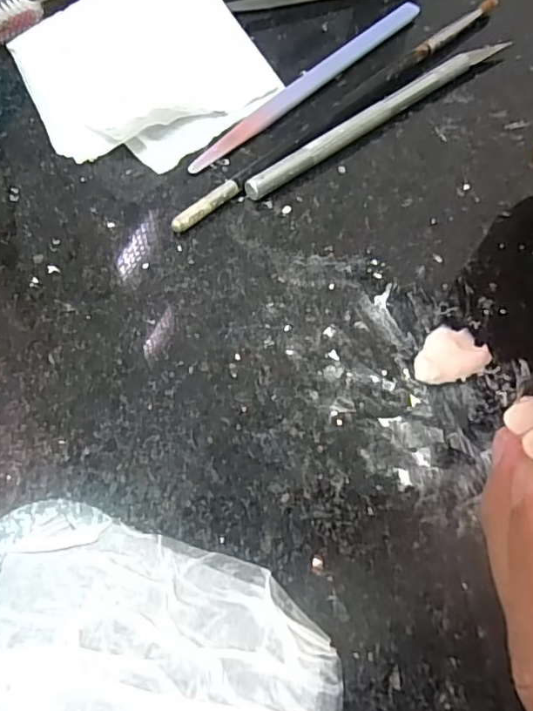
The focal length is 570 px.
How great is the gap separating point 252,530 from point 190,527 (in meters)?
0.017

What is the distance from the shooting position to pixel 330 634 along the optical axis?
0.150 m

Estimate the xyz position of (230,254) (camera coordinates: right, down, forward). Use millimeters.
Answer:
(-13, -36, 199)

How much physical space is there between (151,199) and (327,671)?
156mm

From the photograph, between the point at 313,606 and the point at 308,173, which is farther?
the point at 308,173

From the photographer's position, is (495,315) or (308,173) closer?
(495,315)

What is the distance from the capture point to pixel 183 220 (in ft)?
0.648

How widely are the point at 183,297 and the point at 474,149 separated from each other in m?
0.129

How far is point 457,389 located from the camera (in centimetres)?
18.2

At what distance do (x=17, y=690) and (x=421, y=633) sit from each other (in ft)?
0.320

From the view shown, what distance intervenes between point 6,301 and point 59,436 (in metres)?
0.052

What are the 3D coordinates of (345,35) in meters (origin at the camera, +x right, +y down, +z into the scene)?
(0.036, -0.149, 0.258)

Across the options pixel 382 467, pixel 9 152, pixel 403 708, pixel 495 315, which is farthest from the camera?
pixel 9 152

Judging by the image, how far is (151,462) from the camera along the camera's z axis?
165mm

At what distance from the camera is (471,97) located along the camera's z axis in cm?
24.0

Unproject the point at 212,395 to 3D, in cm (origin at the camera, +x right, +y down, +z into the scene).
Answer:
(-1.7, 1.1, 17.5)

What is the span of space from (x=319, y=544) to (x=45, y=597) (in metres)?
0.072

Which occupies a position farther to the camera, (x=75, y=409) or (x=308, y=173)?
(x=308, y=173)

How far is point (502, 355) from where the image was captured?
0.613ft

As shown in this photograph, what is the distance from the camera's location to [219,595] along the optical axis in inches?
5.98

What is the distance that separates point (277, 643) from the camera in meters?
0.148

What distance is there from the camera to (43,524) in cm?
15.5

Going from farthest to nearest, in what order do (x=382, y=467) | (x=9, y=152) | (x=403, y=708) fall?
(x=9, y=152)
(x=382, y=467)
(x=403, y=708)
